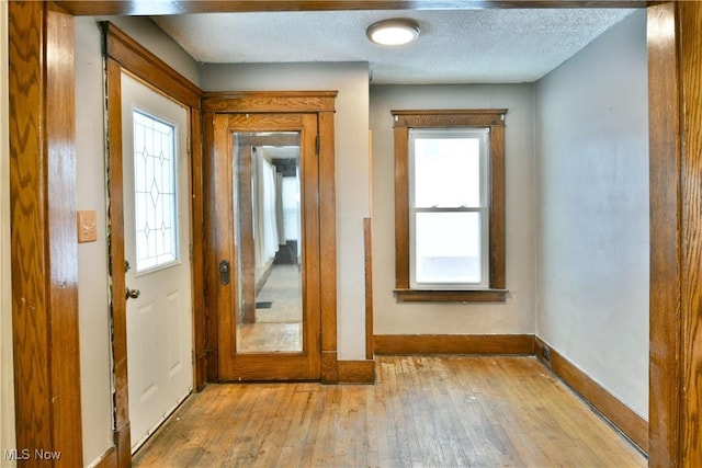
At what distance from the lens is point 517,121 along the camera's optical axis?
3.88 meters

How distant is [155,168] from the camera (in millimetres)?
2680

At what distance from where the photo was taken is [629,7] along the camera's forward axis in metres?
1.50

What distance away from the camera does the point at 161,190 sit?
2766 millimetres

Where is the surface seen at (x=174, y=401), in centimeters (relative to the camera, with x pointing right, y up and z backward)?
(-114, -108, -286)

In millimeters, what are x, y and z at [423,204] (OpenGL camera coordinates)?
(651, 264, -3955)

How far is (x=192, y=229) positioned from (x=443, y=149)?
223 centimetres

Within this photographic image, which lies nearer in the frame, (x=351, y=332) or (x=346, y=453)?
(x=346, y=453)

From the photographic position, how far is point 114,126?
2.17 m

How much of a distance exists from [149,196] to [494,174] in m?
2.76

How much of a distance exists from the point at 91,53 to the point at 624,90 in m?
2.77

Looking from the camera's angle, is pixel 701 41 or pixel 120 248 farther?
pixel 120 248

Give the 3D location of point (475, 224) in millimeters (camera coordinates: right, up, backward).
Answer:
(1111, 88, -3957)

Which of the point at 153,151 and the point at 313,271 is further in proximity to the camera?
the point at 313,271

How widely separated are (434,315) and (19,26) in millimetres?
3402

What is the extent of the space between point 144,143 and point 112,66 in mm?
493

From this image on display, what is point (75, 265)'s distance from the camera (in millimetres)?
1661

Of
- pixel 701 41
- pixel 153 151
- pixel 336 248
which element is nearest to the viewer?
pixel 701 41

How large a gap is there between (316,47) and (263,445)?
8.12 ft

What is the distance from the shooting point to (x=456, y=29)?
8.82 ft

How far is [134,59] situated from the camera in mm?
2348

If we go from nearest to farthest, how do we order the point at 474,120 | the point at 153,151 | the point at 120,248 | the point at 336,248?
the point at 120,248 < the point at 153,151 < the point at 336,248 < the point at 474,120

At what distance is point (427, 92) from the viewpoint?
3875 mm
